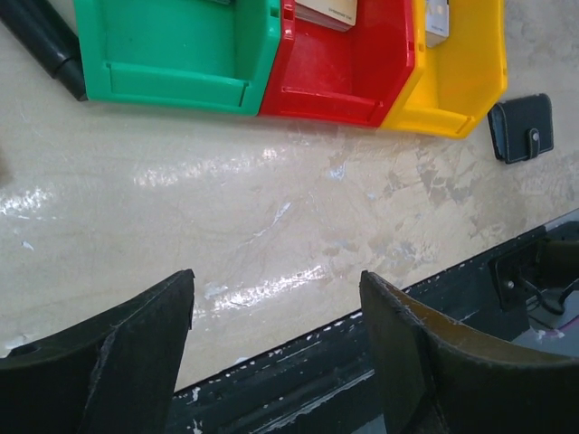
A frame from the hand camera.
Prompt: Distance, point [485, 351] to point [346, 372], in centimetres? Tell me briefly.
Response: Point [485, 351] and point [346, 372] sit about 30.6 centimetres from each other.

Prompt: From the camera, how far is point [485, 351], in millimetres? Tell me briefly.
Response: Measured from the camera, point [485, 351] is 68 millimetres away.

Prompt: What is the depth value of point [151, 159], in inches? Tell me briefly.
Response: From where the picture was taken, point [151, 159] is about 10.8 inches away.

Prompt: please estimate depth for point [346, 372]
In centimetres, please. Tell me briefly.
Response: Looking through the camera, point [346, 372] is about 34.7 centimetres away.

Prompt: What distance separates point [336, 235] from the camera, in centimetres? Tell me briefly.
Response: The estimated depth of point [336, 235] from the camera is 34.8 centimetres.

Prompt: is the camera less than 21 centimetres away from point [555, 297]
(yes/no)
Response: No.

